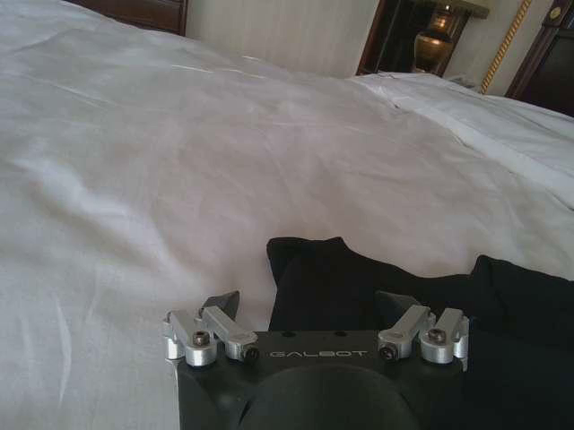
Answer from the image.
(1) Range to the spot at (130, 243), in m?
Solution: roughly 0.221 m
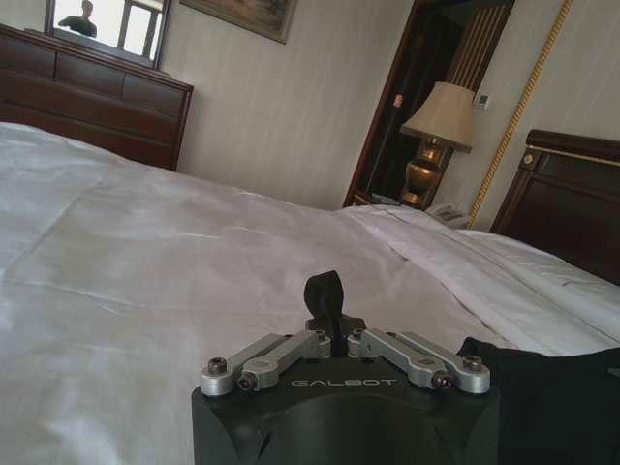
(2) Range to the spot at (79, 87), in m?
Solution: roughly 2.257 m
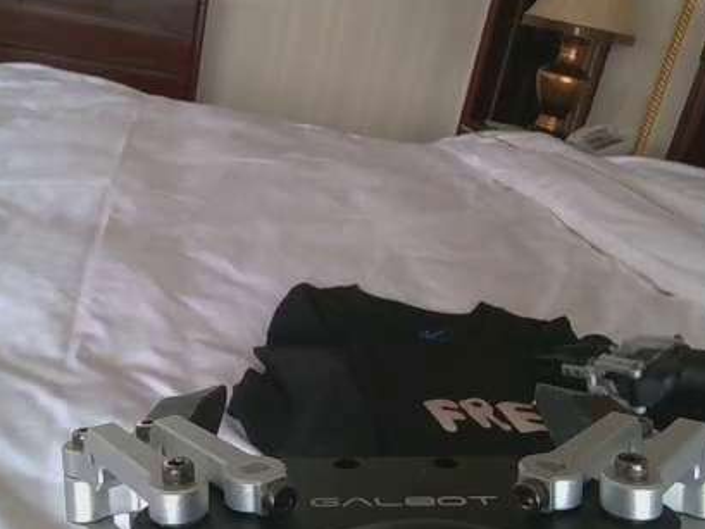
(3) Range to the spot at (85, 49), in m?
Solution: roughly 2.894 m
